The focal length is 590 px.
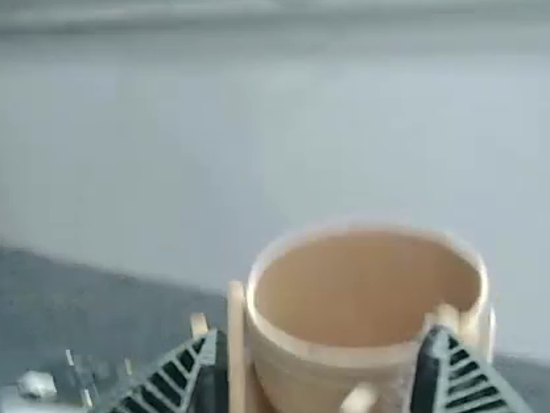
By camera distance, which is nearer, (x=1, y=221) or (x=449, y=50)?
(x=449, y=50)

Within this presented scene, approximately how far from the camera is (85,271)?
603mm

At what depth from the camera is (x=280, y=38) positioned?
43.3 cm

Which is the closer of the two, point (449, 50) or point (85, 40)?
point (449, 50)

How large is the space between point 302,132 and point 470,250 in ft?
0.490

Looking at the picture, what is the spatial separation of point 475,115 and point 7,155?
1.691 feet

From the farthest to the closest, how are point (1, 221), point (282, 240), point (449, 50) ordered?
1. point (1, 221)
2. point (282, 240)
3. point (449, 50)

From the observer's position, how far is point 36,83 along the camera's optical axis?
59.8 centimetres

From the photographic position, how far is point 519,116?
0.365 metres

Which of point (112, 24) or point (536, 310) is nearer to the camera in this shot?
point (536, 310)

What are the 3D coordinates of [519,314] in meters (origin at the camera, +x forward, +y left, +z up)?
(0.412, -0.170, -0.076)

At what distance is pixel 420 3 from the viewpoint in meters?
0.363

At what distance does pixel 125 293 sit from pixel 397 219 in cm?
26.9

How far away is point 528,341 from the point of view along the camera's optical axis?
415mm

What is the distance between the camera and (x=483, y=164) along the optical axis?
1.271 feet

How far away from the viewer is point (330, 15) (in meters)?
0.405

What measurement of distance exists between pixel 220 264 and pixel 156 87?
0.555 ft

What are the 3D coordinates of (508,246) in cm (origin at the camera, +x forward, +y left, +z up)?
(39.9, -15.7, -2.7)

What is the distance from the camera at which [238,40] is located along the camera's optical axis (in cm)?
45.3

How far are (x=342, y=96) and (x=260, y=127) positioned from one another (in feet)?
0.254

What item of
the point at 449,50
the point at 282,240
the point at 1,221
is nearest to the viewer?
the point at 449,50

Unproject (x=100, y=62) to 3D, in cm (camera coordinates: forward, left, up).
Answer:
(53.8, 15.5, 12.8)

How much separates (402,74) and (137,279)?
32.5 cm
